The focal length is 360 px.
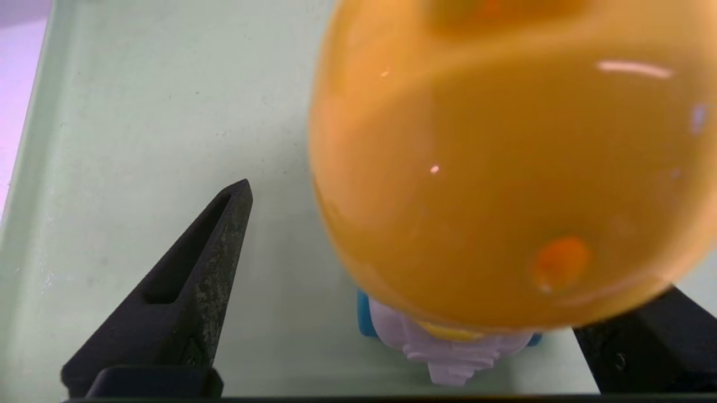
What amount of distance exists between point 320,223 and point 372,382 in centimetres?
6.3

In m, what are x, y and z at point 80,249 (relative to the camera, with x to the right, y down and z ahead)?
(-0.126, 0.021, 0.162)

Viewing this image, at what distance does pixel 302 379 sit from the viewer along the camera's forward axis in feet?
0.434

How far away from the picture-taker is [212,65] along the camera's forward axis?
18.1 centimetres

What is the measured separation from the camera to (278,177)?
15.7 cm

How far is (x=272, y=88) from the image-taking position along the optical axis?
0.171 metres

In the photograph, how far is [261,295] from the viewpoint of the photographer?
0.144 m

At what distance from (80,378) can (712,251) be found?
17.5cm

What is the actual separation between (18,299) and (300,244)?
0.434ft

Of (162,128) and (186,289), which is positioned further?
(162,128)

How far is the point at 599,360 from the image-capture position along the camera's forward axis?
0.081 m

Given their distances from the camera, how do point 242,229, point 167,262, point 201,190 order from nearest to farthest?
point 167,262 < point 242,229 < point 201,190

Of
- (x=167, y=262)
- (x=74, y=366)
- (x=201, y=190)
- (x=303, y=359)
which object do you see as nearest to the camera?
(x=74, y=366)

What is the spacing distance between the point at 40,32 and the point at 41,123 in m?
0.066

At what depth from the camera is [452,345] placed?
0.098 m

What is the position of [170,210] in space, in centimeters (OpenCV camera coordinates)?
(-8.4, 0.3, 16.1)

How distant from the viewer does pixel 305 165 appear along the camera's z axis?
0.157 meters

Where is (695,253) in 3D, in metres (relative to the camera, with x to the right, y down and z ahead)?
(0.112, 0.017, 0.118)

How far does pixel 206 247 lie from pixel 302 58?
0.117 m

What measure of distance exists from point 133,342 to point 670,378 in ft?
0.321

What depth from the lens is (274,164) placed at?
15.9 cm

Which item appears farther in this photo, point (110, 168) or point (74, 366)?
point (110, 168)

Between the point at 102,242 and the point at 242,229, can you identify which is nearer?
the point at 242,229
